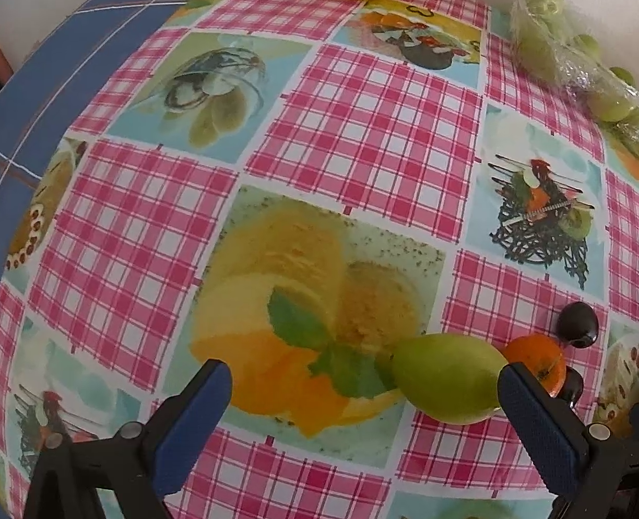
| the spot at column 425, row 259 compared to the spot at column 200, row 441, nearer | spot at column 200, row 441 |
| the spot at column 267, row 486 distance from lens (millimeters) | 121 |
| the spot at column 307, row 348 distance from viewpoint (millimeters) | 141 |
